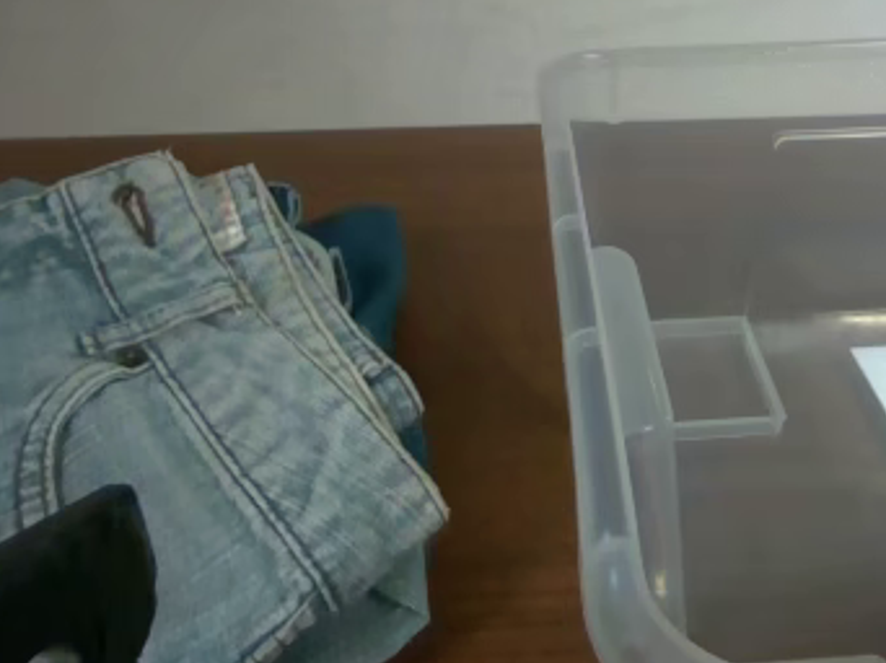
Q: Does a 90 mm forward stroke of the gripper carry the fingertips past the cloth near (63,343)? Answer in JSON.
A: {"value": false}
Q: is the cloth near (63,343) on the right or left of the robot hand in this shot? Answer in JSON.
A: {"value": "left"}
